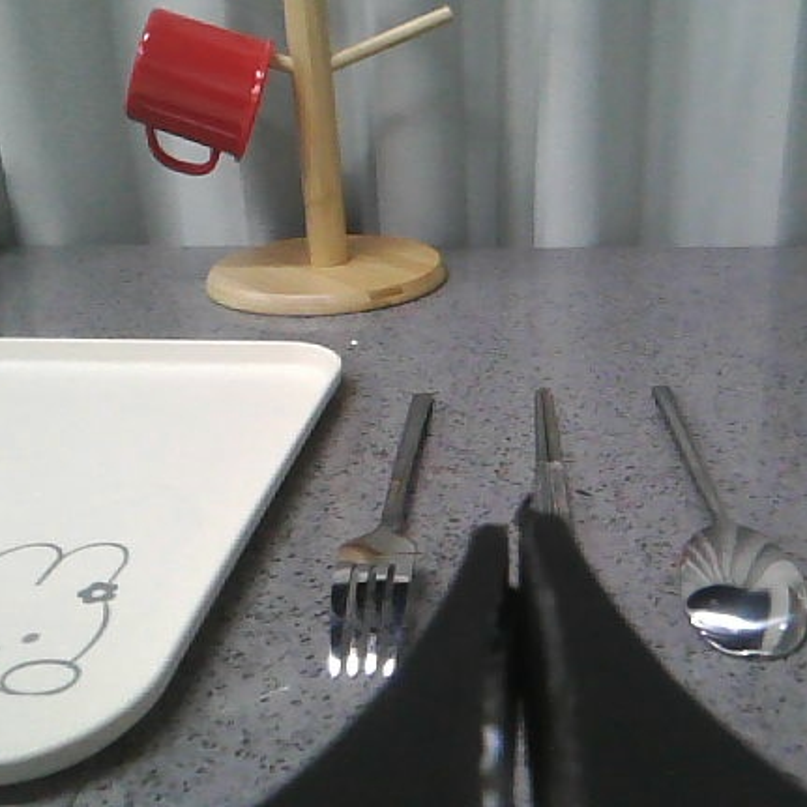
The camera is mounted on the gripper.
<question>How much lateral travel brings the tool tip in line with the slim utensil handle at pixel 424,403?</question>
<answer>Compared with the fingertips, the slim utensil handle at pixel 424,403 sits off to the side by 41 mm left.</answer>
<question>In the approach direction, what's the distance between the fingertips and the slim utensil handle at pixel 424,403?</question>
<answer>In the pointing direction, the distance still to close between the jaws and the slim utensil handle at pixel 424,403 is 278 mm.</answer>
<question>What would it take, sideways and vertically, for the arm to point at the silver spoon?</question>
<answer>Aiming the tool tip at the silver spoon without moving forward requires 66 mm right and 94 mm down.</answer>
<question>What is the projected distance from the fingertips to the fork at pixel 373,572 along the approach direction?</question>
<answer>Looking down the gripper's axis, the fingertips are behind the fork at pixel 373,572 by 128 mm.</answer>
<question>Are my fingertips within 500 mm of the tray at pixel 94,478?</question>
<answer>yes</answer>
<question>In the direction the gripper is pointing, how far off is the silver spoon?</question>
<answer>Projected onto the approach axis, the distance from the fingertips to the silver spoon comes to 130 mm.</answer>
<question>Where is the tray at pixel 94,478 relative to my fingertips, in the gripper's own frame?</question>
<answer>The TCP reaches the tray at pixel 94,478 after a tool-frame translation of 159 mm left, 103 mm down and 211 mm forward.</answer>
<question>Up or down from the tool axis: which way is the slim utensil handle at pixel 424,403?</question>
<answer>For pointing at the slim utensil handle at pixel 424,403, the required vertical shift in the gripper's own frame is down.</answer>
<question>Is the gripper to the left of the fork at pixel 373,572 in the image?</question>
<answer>no</answer>
